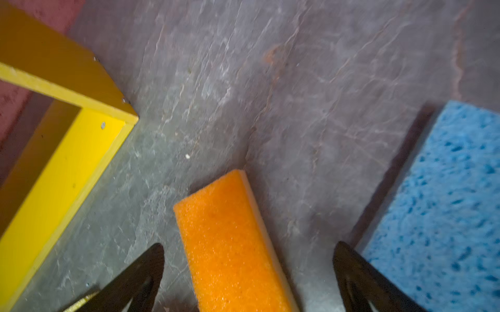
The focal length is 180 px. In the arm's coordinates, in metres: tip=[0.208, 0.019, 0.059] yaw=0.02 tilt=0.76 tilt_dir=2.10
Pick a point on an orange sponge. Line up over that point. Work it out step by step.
Orange sponge: pixel (232, 243)
Where the gripper would land: (268, 232)
Error right in the picture ~ -0.026 m
Error up in the picture ~ -0.008 m
Picture right, in the arm's axes = (cos(yaw), sin(yaw)) = (cos(0.02), sin(0.02)) = (1.000, 0.020)
Picture up, in the arm's axes = (-sin(yaw), cos(yaw)) = (-0.020, 1.000)
Move = error right * picture right + error up * picture up = -0.026 * (1.000, 0.020) + (-0.008) * (-0.020, 1.000) = (-0.026, -0.009) m
New position = tip + move = (0.208, 0.019) + (-0.026, -0.009) = (0.182, 0.010) m
Distance to move = sqrt((-0.026)**2 + (-0.009)**2) = 0.028 m
Already lined up (within 0.02 m)? 0.028 >= 0.02, so no
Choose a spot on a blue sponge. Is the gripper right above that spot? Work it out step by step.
Blue sponge: pixel (446, 216)
Where the gripper would land: (268, 232)
Error right in the picture ~ 0.102 m
Error up in the picture ~ 0.016 m
Picture right, in the arm's axes = (cos(yaw), sin(yaw)) = (cos(0.02), sin(0.02)) = (1.000, 0.020)
Picture up, in the arm's axes = (-sin(yaw), cos(yaw)) = (-0.020, 1.000)
Move = error right * picture right + error up * picture up = 0.102 * (1.000, 0.020) + 0.016 * (-0.020, 1.000) = (0.102, 0.018) m
New position = tip + move = (0.208, 0.019) + (0.102, 0.018) = (0.310, 0.037) m
Distance to move = sqrt(0.102**2 + 0.018**2) = 0.104 m
Lined up (within 0.02 m)? 0.104 >= 0.02, so no
